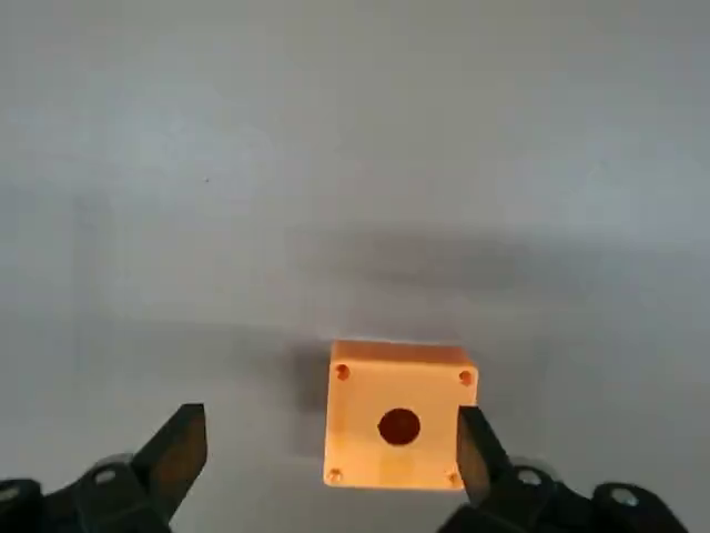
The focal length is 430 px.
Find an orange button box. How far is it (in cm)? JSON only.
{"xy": [399, 415], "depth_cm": 22.2}
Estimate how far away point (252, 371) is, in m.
0.248
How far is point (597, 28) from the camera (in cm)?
22.6
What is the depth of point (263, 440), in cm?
25.5
